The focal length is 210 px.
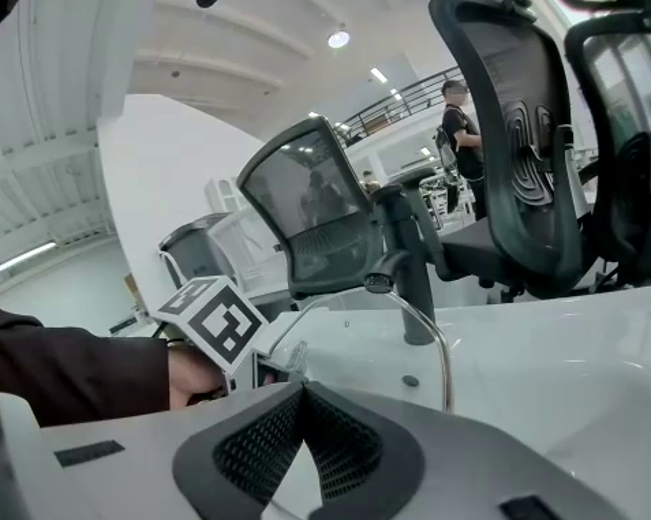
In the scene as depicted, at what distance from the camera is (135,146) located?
1.531 meters

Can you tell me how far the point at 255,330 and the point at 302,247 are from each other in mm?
730

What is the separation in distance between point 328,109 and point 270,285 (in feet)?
20.415

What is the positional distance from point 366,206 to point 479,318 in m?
0.523

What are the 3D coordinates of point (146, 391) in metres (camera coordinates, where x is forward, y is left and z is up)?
(0.107, 0.138, -0.100)

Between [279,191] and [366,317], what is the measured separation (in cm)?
60.8

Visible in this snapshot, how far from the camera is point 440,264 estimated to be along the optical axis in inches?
22.83

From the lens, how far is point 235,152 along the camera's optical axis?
3032 millimetres

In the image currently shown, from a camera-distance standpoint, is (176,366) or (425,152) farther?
(425,152)

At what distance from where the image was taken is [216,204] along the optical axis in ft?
8.050

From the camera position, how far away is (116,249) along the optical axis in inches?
100.97

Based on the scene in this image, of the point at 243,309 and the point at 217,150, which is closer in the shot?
the point at 243,309

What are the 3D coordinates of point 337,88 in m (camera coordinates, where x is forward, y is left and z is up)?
(4.835, -0.410, 4.714)

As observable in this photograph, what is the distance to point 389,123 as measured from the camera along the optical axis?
203.49 inches

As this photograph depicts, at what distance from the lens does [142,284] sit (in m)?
1.299

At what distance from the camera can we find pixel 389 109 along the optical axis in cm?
500.5

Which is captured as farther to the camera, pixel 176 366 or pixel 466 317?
pixel 466 317

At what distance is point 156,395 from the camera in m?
0.111

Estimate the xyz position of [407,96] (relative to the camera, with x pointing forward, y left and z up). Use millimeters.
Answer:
(4712, -2262, 4450)

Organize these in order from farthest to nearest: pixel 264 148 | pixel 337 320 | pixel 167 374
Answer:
1. pixel 264 148
2. pixel 337 320
3. pixel 167 374

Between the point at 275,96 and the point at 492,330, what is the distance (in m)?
6.612

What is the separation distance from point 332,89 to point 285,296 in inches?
243.63

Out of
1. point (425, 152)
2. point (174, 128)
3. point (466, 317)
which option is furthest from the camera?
point (425, 152)
